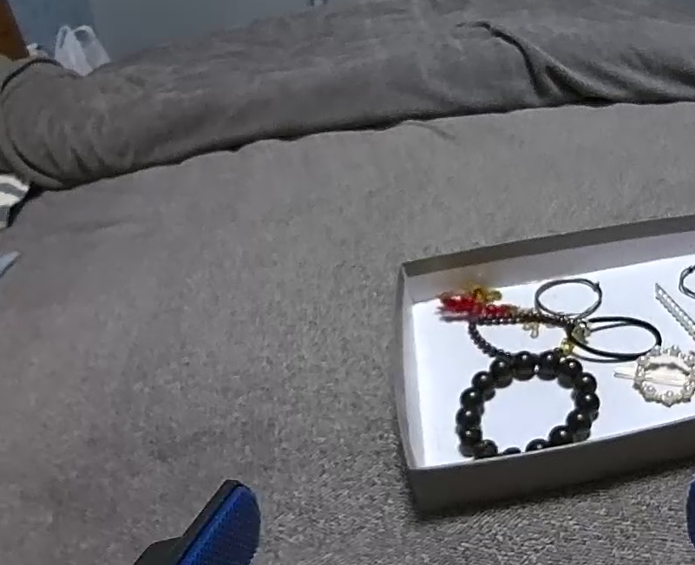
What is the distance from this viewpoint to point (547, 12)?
3.226 feet

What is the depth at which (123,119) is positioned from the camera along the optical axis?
0.880 m

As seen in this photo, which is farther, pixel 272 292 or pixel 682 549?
pixel 272 292

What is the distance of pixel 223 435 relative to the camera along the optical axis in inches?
12.91

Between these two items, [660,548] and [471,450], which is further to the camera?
[471,450]

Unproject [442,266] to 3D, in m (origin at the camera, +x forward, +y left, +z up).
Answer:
(0.387, -0.069, 0.012)

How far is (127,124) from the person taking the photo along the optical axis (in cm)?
87.2

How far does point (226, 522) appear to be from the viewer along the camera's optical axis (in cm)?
9.8

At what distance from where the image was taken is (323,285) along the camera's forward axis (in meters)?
0.446

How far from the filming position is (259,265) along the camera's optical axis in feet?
1.638

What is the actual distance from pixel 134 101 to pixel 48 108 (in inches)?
8.35

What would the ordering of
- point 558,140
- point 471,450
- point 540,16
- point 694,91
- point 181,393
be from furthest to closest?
point 540,16
point 694,91
point 558,140
point 181,393
point 471,450

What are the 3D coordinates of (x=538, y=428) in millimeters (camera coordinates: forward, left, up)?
(270, -103, -80)

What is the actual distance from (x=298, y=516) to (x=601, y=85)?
0.730m

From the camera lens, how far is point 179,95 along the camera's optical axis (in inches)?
34.31

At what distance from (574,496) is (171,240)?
511 mm

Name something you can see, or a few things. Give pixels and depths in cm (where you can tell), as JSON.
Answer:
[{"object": "black hair tie", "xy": [619, 337]}, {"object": "black bead bracelet", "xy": [527, 404]}, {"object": "shallow grey tray", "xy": [649, 458], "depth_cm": 21.9}, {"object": "pearl ring brooch", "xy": [668, 374]}]

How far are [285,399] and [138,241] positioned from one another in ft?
1.235
